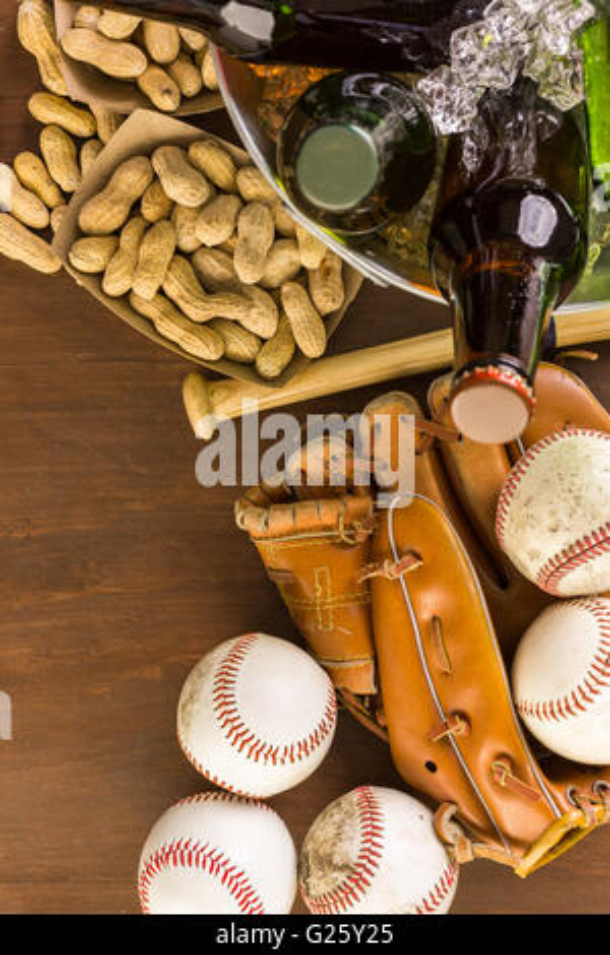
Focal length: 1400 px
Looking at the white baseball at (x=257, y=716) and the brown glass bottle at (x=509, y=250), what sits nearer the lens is the brown glass bottle.
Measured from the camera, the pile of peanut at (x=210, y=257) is 76.6 cm away.
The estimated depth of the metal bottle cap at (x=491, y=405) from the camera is 48.7 cm.
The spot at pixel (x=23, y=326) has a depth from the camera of 81.7 cm.
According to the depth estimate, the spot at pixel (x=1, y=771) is 81.4 cm from the camera.
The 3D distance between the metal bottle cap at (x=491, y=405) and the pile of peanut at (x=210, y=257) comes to 31.7 cm.
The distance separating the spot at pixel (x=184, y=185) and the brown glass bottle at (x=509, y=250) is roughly 27.2 cm.
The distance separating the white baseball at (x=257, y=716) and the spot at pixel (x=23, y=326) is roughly 27.4 cm.
